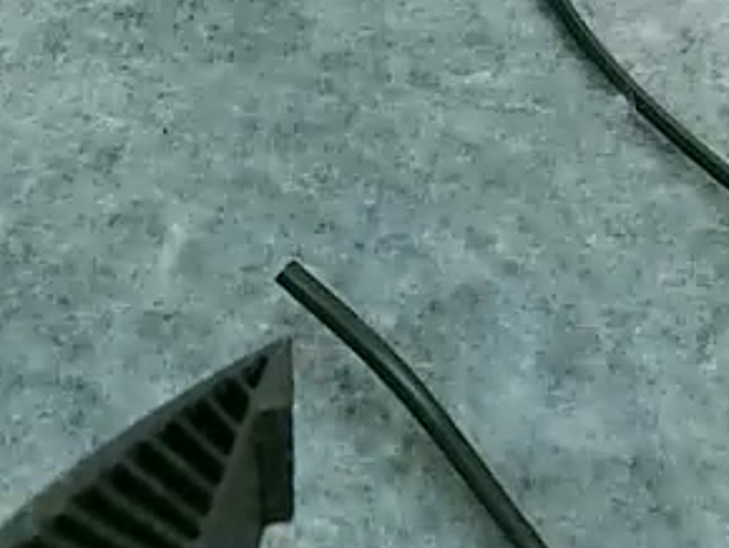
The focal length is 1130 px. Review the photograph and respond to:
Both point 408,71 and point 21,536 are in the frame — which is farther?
point 408,71

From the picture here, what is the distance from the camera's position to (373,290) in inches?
7.80

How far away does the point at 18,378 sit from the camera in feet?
0.629

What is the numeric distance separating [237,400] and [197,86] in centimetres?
9.5

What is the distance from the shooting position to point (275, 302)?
19.7 cm

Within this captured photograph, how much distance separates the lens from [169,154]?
0.661 ft

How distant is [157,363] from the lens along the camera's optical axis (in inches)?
7.62

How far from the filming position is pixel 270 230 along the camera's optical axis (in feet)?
0.655

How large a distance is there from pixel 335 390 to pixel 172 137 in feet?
0.177

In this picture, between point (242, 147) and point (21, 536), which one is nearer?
point (21, 536)

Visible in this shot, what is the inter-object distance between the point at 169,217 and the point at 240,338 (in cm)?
2.5

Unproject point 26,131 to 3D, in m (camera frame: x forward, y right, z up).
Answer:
(0.201, -0.060, 0.025)

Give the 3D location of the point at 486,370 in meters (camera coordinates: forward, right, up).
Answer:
(0.196, 0.021, -0.017)

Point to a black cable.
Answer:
(405, 393)

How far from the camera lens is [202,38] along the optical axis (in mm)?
207

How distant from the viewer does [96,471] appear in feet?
0.348

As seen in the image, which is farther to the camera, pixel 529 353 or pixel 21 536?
pixel 529 353

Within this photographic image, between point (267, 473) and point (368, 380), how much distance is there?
0.071 metres
